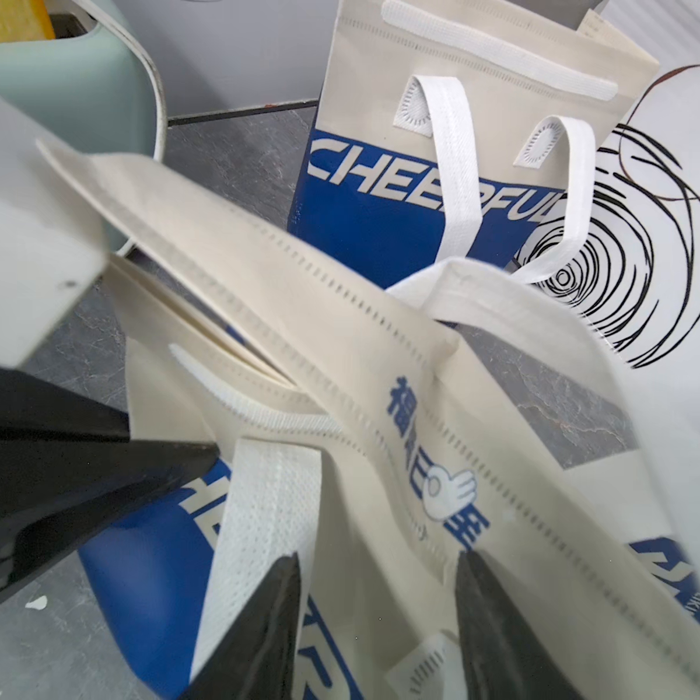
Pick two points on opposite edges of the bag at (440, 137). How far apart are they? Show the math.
Actual size ~ 16.5 cm
Endpoints: (318, 108), (592, 174)
Size in the image = sqrt((592 - 318)**2 + (174 - 108)**2) = 282 px
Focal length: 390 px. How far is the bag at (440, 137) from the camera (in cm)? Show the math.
Distance from the camera = focal length * actual size / size in the image = 390 * 16.5 / 282 = 22.8 cm
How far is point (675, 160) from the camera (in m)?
0.415
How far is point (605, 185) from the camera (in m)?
0.472
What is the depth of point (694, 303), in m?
0.449
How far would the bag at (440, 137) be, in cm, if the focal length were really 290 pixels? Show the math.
Distance from the camera = focal length * actual size / size in the image = 290 * 16.5 / 282 = 17.0 cm
